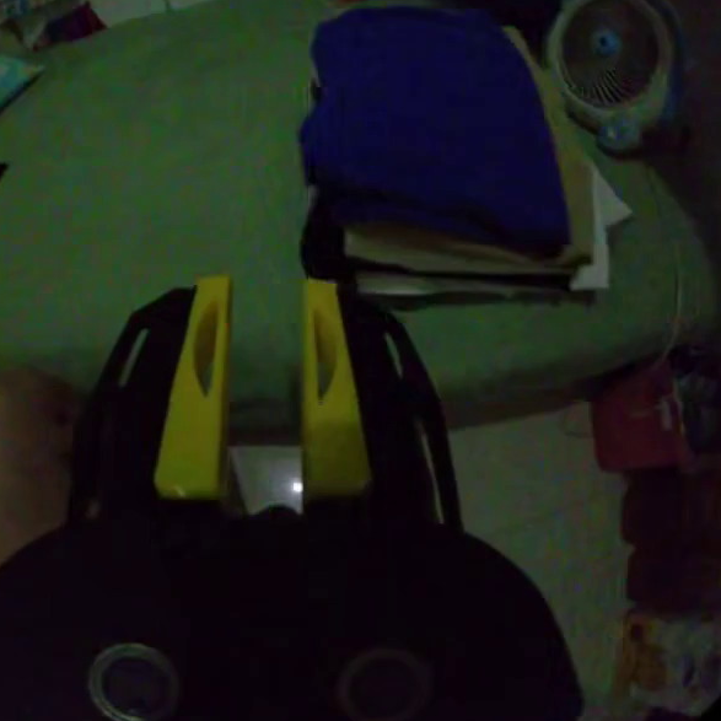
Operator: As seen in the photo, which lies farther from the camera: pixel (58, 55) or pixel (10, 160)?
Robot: pixel (58, 55)
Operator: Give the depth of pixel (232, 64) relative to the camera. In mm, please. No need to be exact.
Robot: 533 millimeters
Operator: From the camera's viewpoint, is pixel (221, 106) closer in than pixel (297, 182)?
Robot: no
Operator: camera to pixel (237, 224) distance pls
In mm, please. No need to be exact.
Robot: 362 millimeters
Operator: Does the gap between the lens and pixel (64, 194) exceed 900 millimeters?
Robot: no
